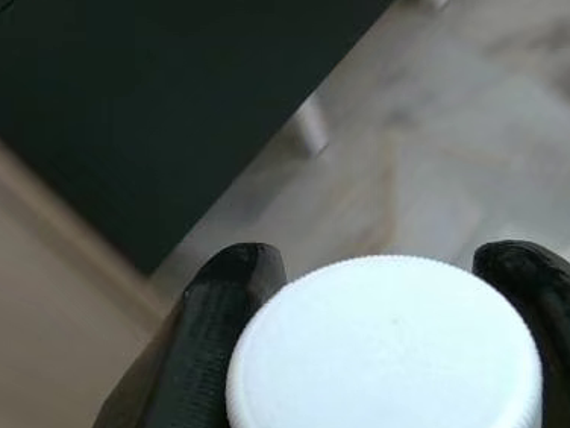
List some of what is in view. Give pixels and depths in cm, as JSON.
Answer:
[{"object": "white ribbed screw cap", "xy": [385, 392], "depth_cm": 5.8}]

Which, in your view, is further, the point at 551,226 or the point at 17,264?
the point at 551,226

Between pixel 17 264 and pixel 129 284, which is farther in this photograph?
pixel 129 284

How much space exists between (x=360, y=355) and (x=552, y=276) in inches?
1.02

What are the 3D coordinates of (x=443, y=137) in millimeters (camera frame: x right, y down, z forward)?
(249, -121, 948)

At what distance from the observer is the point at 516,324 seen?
0.202 feet

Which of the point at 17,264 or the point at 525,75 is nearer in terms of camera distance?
the point at 17,264

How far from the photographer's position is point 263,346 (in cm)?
6.3

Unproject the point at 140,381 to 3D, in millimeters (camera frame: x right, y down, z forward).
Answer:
(-15, 18, 66)

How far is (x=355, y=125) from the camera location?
3.320 ft

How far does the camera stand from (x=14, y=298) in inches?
15.08

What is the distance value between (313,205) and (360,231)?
91mm

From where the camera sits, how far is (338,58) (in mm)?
800

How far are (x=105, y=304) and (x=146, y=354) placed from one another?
0.390m

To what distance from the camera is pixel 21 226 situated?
36.8cm

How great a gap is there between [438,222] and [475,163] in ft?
0.376

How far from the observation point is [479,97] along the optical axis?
969mm

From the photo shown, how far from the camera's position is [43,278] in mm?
393
